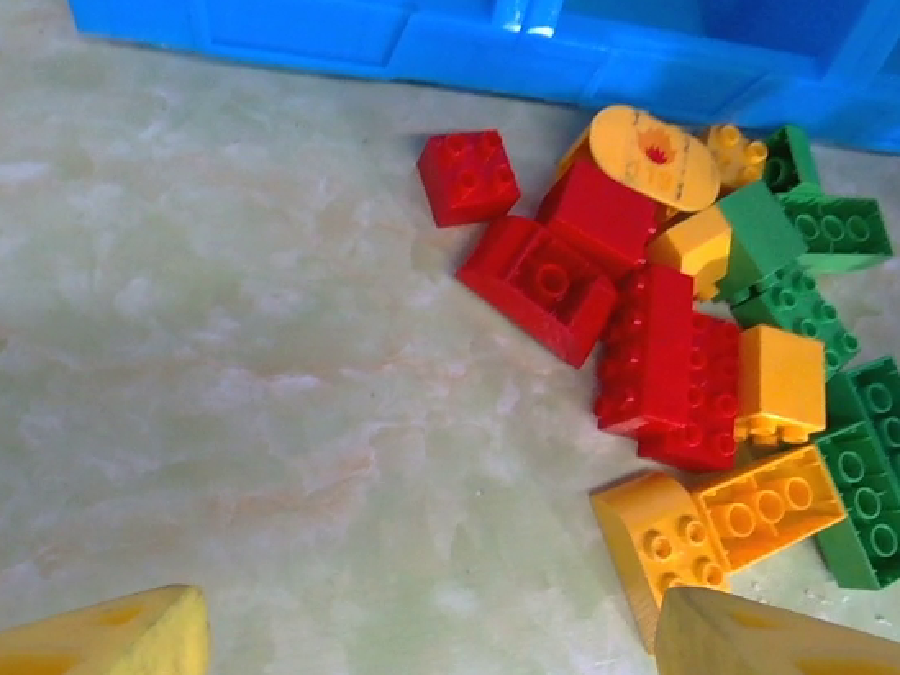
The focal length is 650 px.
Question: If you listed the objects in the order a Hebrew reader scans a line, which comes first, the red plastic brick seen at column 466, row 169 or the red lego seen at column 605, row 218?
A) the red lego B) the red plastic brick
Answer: A)

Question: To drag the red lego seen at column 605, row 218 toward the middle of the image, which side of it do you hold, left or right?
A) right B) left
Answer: B)

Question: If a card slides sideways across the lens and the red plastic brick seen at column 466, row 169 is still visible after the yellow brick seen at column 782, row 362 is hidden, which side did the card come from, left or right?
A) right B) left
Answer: A)

